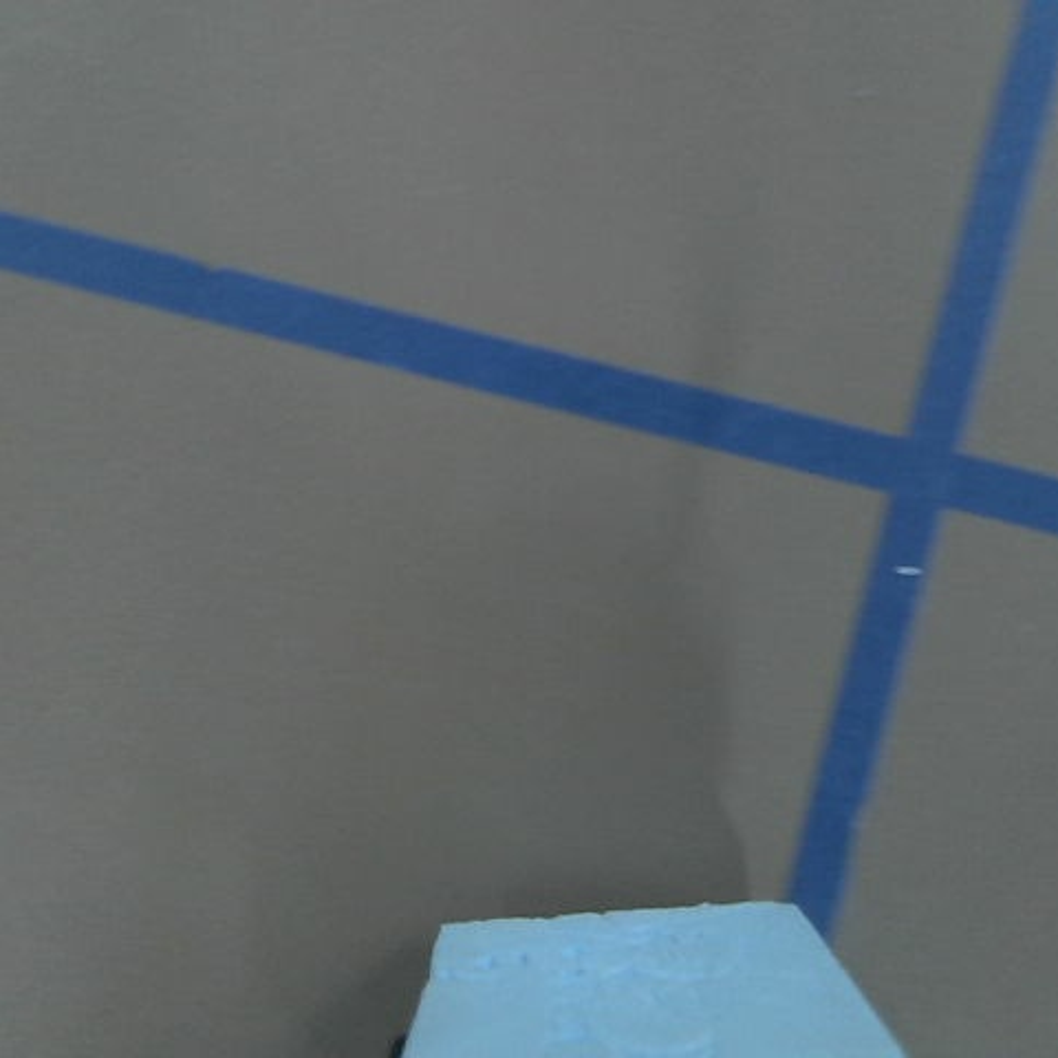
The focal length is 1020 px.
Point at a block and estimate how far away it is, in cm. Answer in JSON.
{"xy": [710, 979], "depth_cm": 13.8}
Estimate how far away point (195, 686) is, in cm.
18.3
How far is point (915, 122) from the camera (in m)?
0.185
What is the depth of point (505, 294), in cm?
18.4
